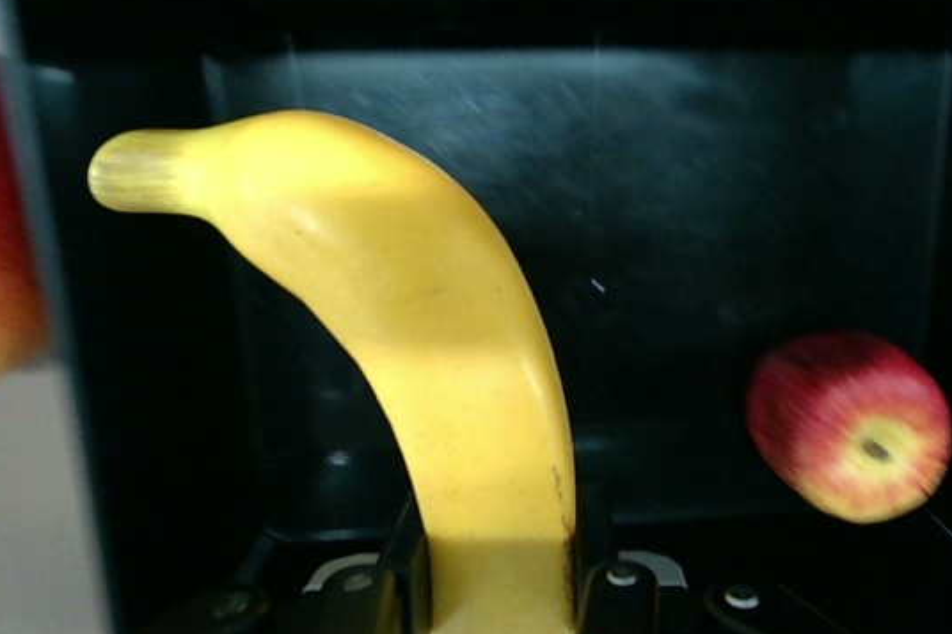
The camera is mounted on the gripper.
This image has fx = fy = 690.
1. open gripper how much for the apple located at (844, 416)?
78 mm
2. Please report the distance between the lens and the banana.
122 mm
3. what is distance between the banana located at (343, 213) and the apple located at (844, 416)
197 mm
